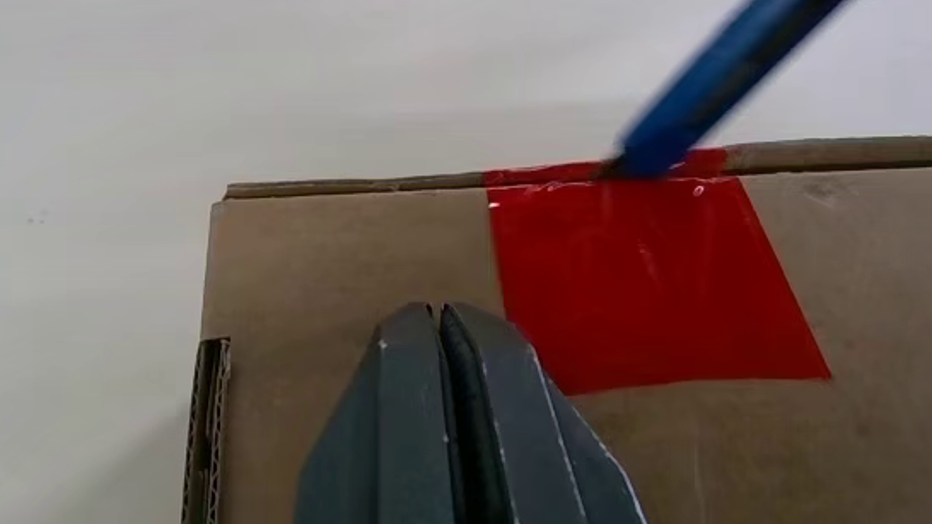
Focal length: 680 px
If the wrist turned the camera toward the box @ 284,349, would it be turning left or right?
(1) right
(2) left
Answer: 2
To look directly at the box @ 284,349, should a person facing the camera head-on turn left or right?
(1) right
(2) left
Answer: 1
